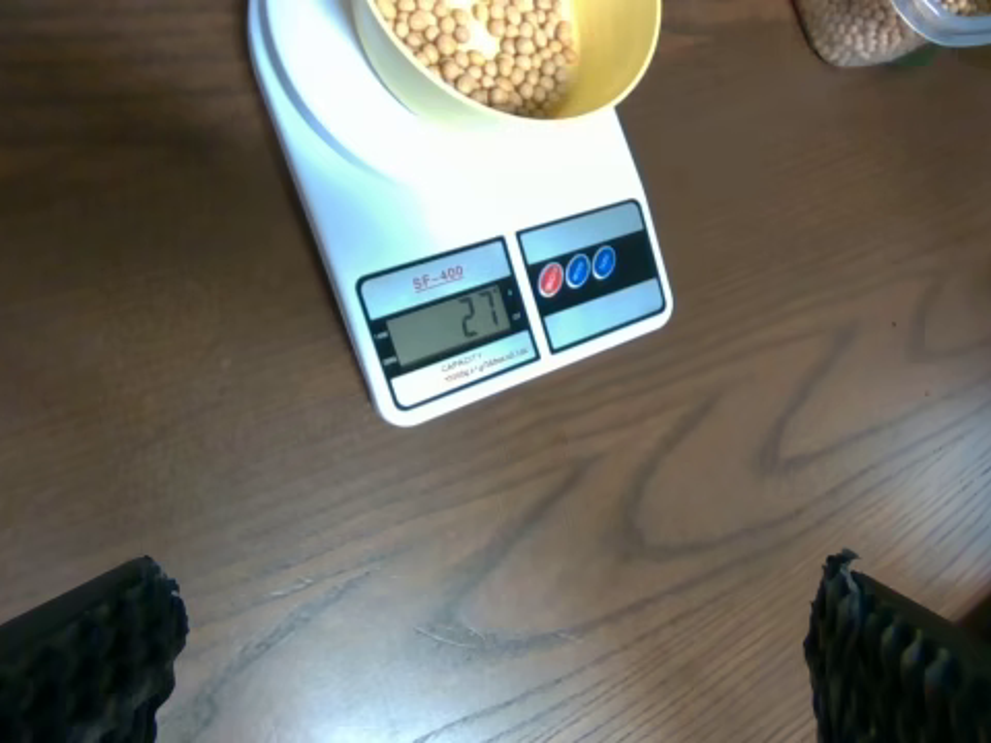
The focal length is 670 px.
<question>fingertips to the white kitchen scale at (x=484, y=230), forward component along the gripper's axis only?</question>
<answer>20.9 centimetres.</answer>
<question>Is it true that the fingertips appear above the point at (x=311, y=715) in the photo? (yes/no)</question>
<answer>Yes.</answer>
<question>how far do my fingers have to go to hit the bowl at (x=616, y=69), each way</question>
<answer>4.5 centimetres right, 6.3 centimetres up, 21.4 centimetres forward.</answer>
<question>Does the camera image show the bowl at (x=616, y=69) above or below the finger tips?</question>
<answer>Above.</answer>
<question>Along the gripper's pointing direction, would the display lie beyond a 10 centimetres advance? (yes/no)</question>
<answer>Yes.</answer>
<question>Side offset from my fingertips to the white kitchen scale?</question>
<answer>0.7 centimetres left.</answer>
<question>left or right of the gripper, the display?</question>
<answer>Left.</answer>
